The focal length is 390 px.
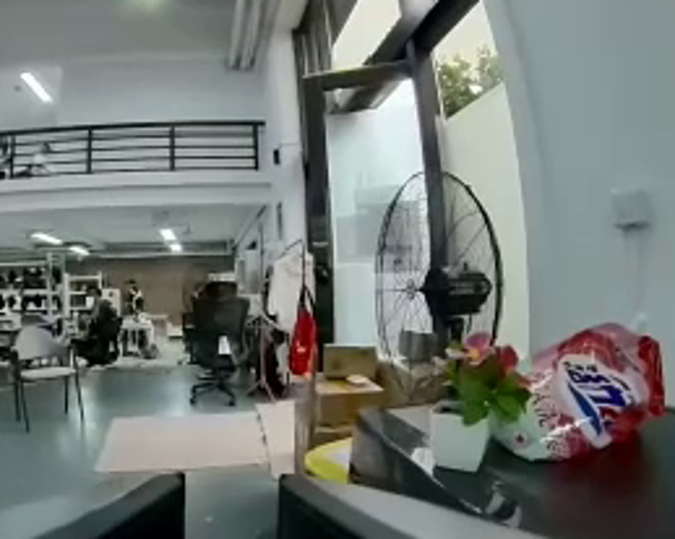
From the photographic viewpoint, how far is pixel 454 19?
6.560 ft

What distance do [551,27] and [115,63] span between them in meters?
5.869

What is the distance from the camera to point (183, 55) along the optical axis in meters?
4.959

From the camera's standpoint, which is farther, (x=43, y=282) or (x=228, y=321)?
(x=43, y=282)

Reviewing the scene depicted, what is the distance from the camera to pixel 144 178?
15.790 feet

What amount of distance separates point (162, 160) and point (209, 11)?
7.257ft

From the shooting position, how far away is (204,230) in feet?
19.056

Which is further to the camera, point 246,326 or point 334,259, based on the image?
point 246,326

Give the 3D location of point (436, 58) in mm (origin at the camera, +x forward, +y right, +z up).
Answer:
(2245, 628, 1235)

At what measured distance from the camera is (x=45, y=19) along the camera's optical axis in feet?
12.534

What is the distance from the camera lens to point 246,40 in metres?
4.878

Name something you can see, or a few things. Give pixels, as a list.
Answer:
- washing machine [626,503]

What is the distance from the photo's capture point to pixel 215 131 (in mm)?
5280

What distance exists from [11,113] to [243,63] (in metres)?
3.641

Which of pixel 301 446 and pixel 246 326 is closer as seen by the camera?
pixel 301 446

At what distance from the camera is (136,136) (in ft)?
16.119

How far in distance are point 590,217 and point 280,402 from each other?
2892 millimetres

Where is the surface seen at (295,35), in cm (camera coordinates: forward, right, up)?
(476.1, -41.7, 307.4)
